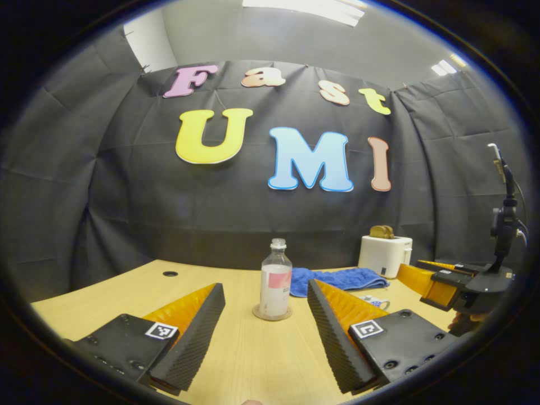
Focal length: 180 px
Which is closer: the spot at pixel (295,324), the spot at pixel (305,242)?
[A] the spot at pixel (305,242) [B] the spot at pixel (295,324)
B
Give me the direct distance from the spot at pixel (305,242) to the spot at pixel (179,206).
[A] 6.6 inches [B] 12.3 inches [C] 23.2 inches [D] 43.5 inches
C
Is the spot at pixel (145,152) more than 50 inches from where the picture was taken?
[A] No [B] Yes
A
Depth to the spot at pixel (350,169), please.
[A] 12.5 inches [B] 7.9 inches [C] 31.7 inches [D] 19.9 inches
C
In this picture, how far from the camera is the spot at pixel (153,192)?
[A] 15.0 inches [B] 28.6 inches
B
